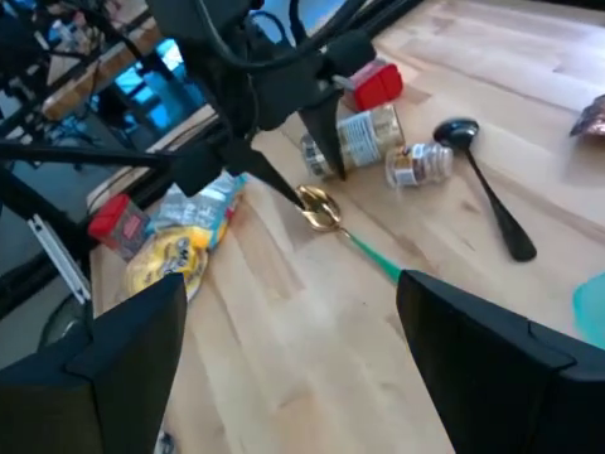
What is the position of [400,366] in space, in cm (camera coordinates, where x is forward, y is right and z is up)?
(34.2, 7.8, -11.3)

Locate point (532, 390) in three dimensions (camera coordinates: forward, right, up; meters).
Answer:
(0.066, 0.035, -0.025)

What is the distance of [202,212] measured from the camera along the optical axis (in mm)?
519

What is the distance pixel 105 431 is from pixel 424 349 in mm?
69

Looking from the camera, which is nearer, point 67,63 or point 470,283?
point 470,283

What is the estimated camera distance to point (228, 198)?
0.533 metres

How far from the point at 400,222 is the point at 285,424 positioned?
0.222 m

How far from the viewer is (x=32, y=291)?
66.7cm

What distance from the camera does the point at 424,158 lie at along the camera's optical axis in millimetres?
416

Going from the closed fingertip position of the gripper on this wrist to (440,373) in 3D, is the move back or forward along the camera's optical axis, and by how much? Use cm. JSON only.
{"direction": "back", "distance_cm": 1.9}

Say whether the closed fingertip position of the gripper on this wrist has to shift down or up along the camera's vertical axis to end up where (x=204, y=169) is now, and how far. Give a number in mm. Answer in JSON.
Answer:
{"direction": "up", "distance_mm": 62}

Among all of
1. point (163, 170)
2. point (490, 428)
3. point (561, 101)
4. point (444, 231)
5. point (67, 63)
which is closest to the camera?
point (490, 428)

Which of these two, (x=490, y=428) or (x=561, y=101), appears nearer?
(x=490, y=428)

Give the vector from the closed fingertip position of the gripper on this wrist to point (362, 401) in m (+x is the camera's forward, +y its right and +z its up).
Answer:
(0.227, 0.048, -0.123)

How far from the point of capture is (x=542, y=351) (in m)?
0.068

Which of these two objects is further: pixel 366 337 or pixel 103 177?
pixel 103 177

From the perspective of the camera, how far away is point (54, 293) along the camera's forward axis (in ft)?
2.205

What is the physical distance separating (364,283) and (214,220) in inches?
8.48

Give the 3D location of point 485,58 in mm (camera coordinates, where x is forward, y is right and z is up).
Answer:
(527, 225, 208)

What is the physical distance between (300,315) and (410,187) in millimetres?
180

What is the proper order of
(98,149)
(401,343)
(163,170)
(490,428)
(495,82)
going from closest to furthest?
1. (490,428)
2. (401,343)
3. (495,82)
4. (98,149)
5. (163,170)

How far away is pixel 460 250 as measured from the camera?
1.255 ft

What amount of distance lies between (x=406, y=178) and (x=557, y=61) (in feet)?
0.728

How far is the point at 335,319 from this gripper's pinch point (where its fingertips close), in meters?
0.293

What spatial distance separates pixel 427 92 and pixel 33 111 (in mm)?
1532

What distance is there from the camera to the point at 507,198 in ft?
1.297

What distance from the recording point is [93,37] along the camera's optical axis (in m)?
1.536
